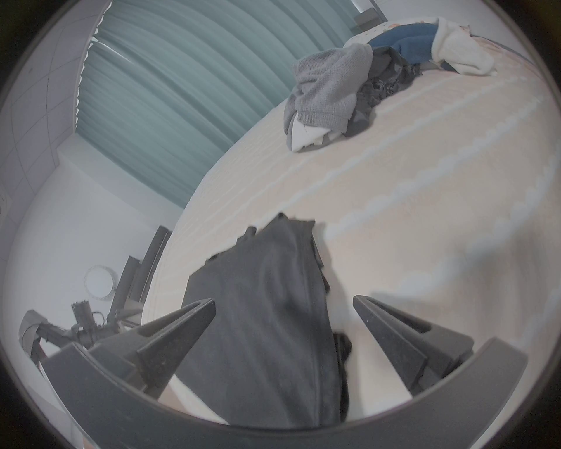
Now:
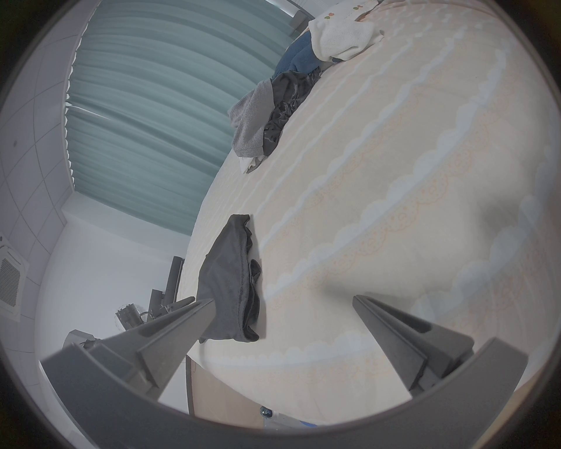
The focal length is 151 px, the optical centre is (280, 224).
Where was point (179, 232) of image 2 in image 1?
[171, 202]
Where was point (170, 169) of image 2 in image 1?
[178, 132]
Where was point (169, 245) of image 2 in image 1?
[158, 213]
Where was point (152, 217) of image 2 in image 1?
[147, 179]
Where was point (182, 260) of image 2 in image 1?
[168, 232]
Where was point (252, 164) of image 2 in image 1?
[317, 141]
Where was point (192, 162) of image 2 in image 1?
[205, 130]
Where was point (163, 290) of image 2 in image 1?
[140, 259]
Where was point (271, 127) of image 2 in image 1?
[365, 101]
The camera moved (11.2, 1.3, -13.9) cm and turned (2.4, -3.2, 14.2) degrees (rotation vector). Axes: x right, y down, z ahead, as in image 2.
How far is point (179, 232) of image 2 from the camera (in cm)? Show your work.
Match in image 1: (171, 202)
Lens distortion: too large to triangulate
Depth ≈ 249.5 cm
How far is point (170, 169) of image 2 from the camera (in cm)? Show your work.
Match in image 1: (178, 132)
Lens distortion: too large to triangulate
Depth ≈ 156.9 cm
